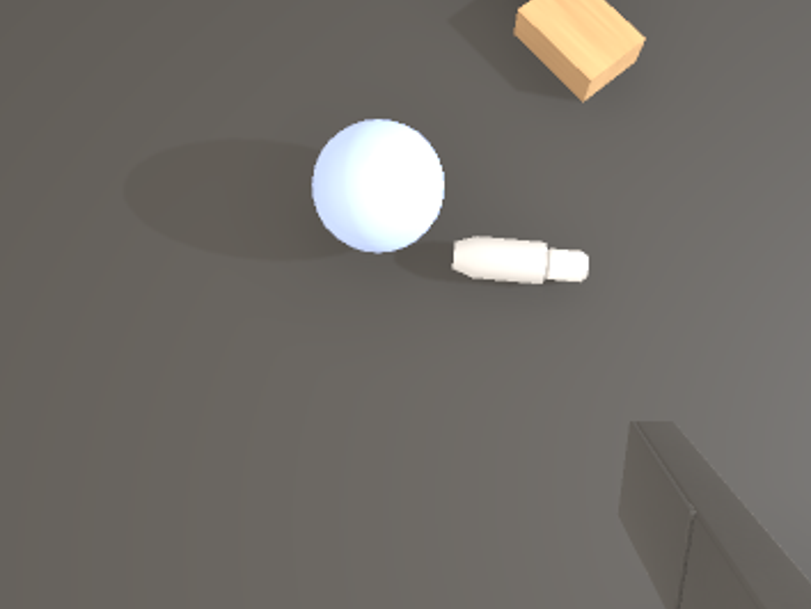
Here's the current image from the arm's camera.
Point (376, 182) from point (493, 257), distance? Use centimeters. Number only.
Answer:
4.8
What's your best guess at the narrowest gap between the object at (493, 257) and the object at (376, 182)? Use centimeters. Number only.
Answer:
1.0
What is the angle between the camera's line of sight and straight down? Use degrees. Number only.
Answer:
16
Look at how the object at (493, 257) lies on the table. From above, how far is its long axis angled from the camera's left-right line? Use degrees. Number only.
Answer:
6
